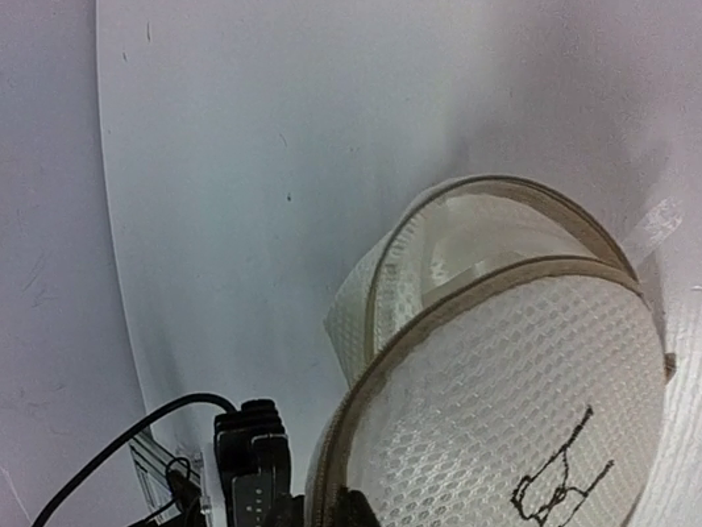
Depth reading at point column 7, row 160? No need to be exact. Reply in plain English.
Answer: From the look of it, point column 7, row 160 is 41 centimetres from the camera.
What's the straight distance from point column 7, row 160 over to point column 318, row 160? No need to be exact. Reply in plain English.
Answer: The estimated distance from point column 318, row 160 to point column 7, row 160 is 41 centimetres.
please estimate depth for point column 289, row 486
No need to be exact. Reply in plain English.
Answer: In camera coordinates, point column 289, row 486 has a depth of 15 centimetres.
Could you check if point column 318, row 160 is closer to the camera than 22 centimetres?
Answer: No.
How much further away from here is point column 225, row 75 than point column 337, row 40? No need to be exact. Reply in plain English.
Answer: Depth-wise, point column 225, row 75 exceeds point column 337, row 40 by 7 centimetres.
